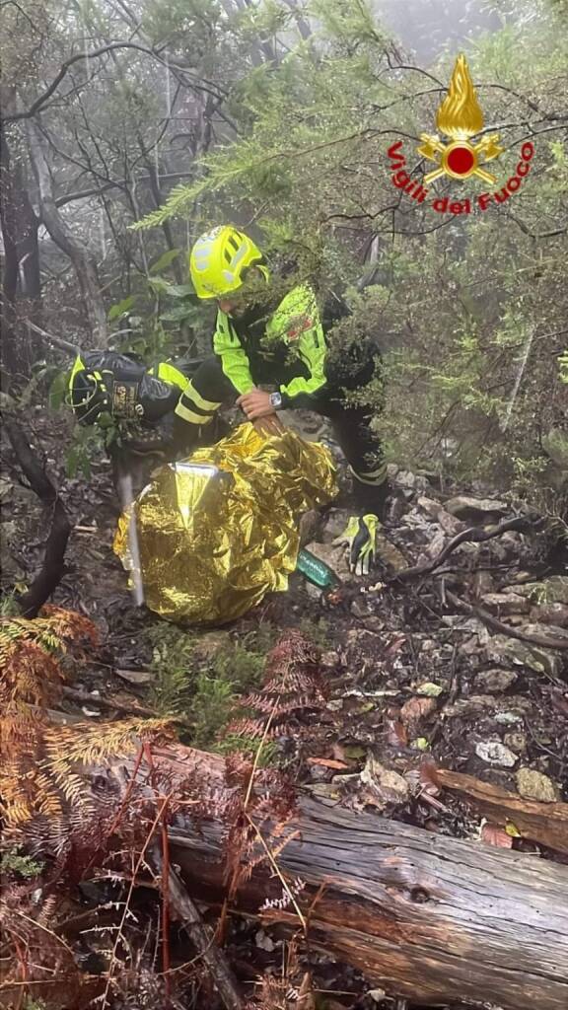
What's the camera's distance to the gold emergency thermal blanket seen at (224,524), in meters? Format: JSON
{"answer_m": 3.10}
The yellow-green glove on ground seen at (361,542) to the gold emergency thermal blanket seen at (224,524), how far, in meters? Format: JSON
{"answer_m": 0.55}
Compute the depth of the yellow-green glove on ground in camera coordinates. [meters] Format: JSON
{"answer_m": 3.03}
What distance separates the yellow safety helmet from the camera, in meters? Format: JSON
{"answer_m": 2.80}
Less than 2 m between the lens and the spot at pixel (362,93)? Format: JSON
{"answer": false}
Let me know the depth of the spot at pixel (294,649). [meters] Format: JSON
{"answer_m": 2.88}
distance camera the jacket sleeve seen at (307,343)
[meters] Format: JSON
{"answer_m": 2.82}
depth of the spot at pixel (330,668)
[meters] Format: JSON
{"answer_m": 2.92}
